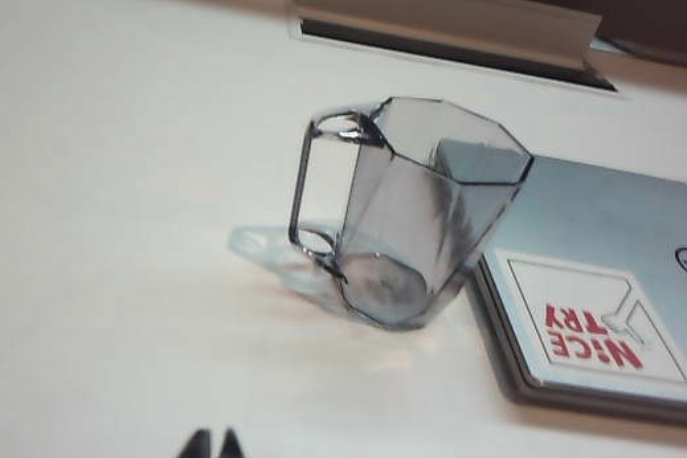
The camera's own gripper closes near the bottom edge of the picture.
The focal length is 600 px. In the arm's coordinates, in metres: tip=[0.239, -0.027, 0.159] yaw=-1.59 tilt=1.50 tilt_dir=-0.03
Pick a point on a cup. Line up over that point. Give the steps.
Cup: pixel (408, 219)
Spot straight below the gripper: below the image
Gap right in the image ~ 0.082 m
Gap up in the image ~ 0.174 m
Image right, in the arm's axes = (cos(yaw), sin(yaw)) = (cos(-1.59), sin(-1.59)) = (-0.019, -1.000)
Image up, in the arm's axes = (-sin(yaw), cos(yaw)) = (1.000, -0.019)
Move = gap right * image right + gap up * image up = 0.082 * (-0.019, -1.000) + 0.174 * (1.000, -0.019) = (0.172, -0.085) m
Target = tip + move = (0.239, -0.027) + (0.172, -0.085) = (0.411, -0.112) m
Length of the move = sqrt(0.172**2 + (-0.085)**2) = 0.192 m
Lined up before moving (within 0.02 m)? 0.192 >= 0.02, so no
